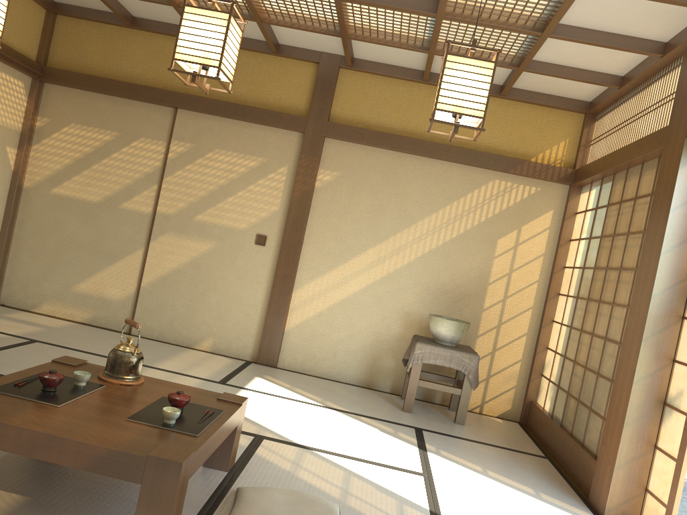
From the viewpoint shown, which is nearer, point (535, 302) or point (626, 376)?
point (626, 376)

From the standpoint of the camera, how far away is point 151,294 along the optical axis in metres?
5.75

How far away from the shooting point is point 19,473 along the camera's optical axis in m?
2.49

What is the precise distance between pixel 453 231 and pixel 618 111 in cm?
169

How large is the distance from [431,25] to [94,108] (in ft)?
11.1

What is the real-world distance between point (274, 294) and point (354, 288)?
0.75 m

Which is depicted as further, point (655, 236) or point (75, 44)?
point (75, 44)

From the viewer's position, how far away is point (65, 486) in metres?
2.46

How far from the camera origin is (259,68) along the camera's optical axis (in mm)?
5689

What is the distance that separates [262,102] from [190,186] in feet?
3.49

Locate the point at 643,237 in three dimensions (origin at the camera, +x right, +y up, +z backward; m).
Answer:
(1.95, 0.13, -3.87)

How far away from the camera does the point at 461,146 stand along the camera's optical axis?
555cm

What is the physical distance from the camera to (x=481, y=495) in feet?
11.0

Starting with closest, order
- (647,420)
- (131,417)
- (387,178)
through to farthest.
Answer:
(131,417), (647,420), (387,178)

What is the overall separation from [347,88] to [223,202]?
63.3 inches

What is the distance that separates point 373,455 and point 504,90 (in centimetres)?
341

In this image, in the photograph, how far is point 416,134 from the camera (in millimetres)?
5579

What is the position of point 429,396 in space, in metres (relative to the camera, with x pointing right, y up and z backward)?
(0.80, -1.30, -5.55)

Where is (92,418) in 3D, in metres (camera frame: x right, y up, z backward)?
(-0.99, -0.63, -2.34)

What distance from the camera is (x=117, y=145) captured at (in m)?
5.81

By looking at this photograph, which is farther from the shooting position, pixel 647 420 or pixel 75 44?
pixel 75 44

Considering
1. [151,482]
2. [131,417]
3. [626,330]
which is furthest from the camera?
[626,330]

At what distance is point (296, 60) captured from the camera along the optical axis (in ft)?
18.6
